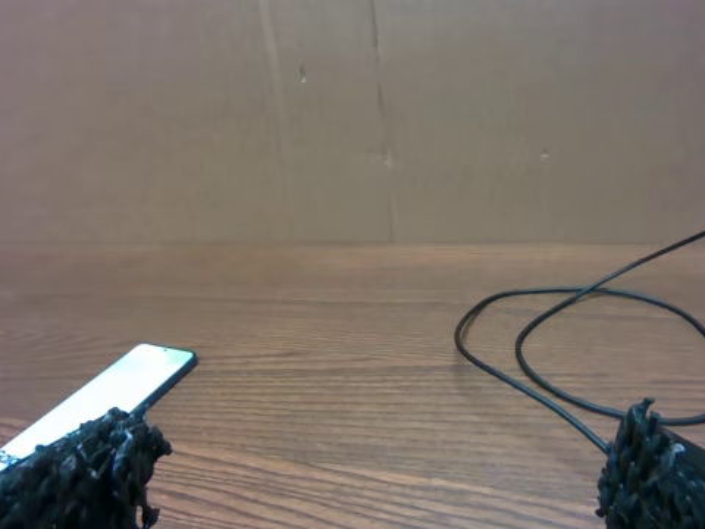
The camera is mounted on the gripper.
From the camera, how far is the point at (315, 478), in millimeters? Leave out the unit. 321
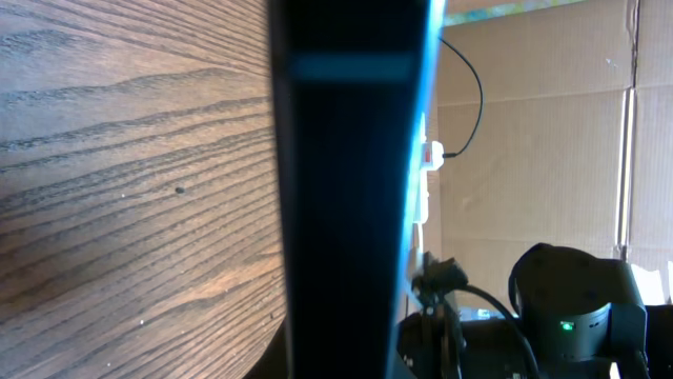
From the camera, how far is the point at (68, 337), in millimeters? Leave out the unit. 128
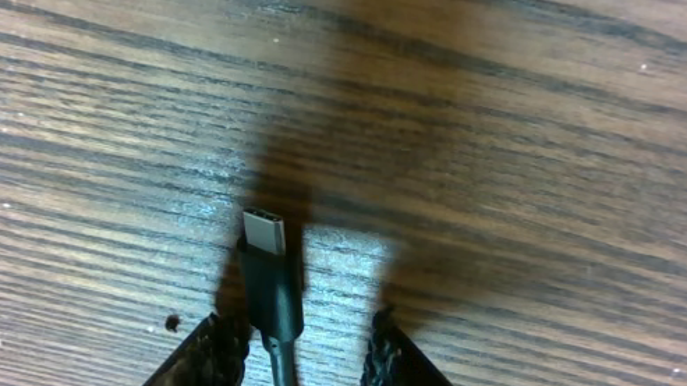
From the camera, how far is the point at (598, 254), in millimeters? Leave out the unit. 86
